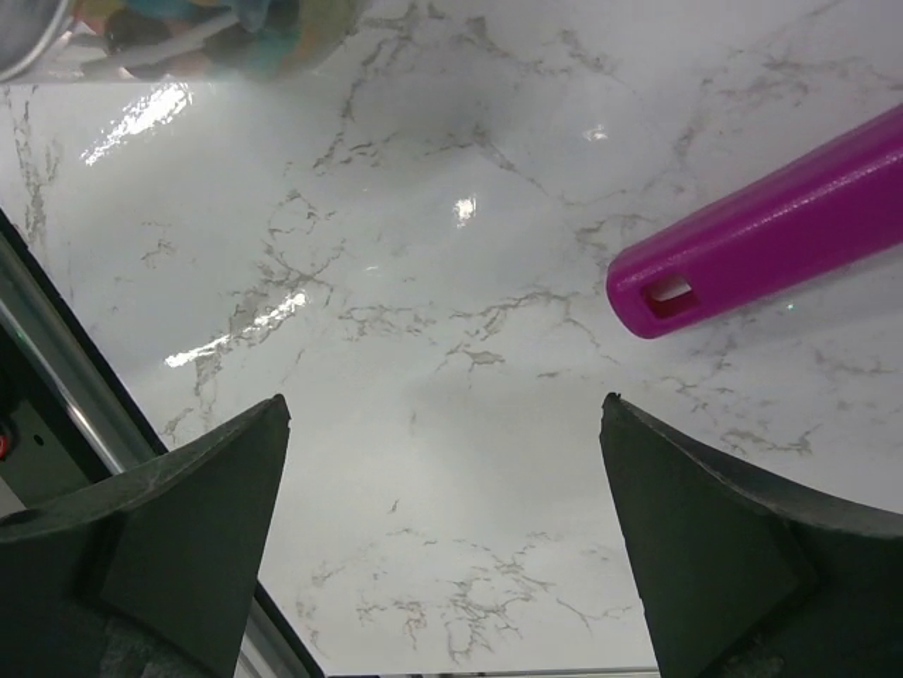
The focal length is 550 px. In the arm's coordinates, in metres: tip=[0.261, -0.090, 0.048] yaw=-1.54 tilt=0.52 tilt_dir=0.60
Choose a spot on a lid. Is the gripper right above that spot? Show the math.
Lid: pixel (33, 24)
Where the gripper would land: (479, 352)
Gap right in the picture ~ -0.052 m
Gap up in the picture ~ 0.091 m
Picture right, in the arm's axes = (cos(yaw), sin(yaw)) = (cos(-1.54), sin(-1.54)) = (0.031, -1.000)
Picture up, in the arm's axes = (-sin(yaw), cos(yaw)) = (1.000, 0.031)
Move = gap right * picture right + gap up * picture up = -0.052 * (0.031, -1.000) + 0.091 * (1.000, 0.031) = (0.089, 0.055) m
New position = tip + move = (0.261, -0.090) + (0.089, 0.055) = (0.350, -0.035) m
Length of the move = sqrt(0.089**2 + 0.055**2) = 0.105 m
Lined up (within 0.02 m)? 0.105 >= 0.02, so no
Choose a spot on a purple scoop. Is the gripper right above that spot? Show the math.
Purple scoop: pixel (828, 211)
Where the gripper would land: (479, 352)
Gap right in the picture ~ 0.080 m
Gap up in the picture ~ 0.058 m
Picture right, in the arm's axes = (cos(yaw), sin(yaw)) = (cos(-1.54), sin(-1.54)) = (0.031, -1.000)
Picture up, in the arm's axes = (-sin(yaw), cos(yaw)) = (1.000, 0.031)
Move = gap right * picture right + gap up * picture up = 0.080 * (0.031, -1.000) + 0.058 * (1.000, 0.031) = (0.060, -0.078) m
New position = tip + move = (0.261, -0.090) + (0.060, -0.078) = (0.321, -0.168) m
Length of the move = sqrt(0.060**2 + (-0.078)**2) = 0.098 m
Lined up (within 0.02 m)? 0.098 >= 0.02, so no
